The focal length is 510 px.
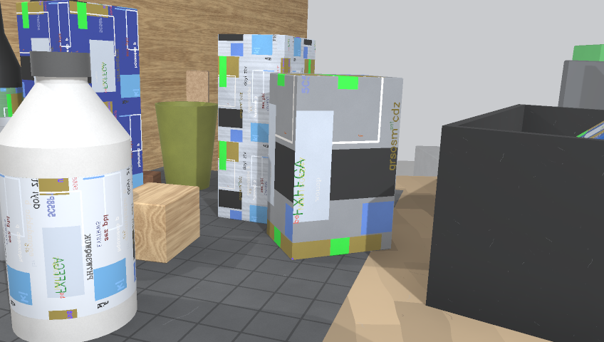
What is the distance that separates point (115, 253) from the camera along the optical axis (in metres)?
0.286

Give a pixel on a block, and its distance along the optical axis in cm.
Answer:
[164,220], 38.4 cm

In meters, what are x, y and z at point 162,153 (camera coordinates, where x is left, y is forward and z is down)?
(0.166, 0.606, -0.021)

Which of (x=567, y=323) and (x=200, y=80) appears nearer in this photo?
(x=567, y=323)

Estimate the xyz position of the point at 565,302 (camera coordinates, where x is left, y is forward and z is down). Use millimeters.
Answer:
(-151, 291, 75)

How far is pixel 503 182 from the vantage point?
0.980 feet

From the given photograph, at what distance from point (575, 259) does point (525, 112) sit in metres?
0.270

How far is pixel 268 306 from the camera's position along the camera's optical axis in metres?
0.329

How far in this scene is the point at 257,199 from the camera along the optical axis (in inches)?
19.37

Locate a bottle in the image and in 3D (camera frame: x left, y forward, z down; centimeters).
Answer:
(67,208), at (12.2, 26.4, 1.9)

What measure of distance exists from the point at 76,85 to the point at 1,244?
7.16 inches

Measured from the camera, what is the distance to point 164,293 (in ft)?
1.124

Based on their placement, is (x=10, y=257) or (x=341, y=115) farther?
(x=341, y=115)

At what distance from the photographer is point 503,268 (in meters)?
0.307

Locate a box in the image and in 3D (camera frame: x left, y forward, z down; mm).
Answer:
[332,162], at (-24, 400, -6)

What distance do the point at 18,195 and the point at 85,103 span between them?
5.8 centimetres

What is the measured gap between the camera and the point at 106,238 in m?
0.280

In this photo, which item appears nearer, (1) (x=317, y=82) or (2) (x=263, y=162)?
(1) (x=317, y=82)

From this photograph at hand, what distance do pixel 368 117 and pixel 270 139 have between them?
0.091m

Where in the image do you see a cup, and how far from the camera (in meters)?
(186,141), 0.587 meters

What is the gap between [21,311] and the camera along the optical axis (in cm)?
27.7
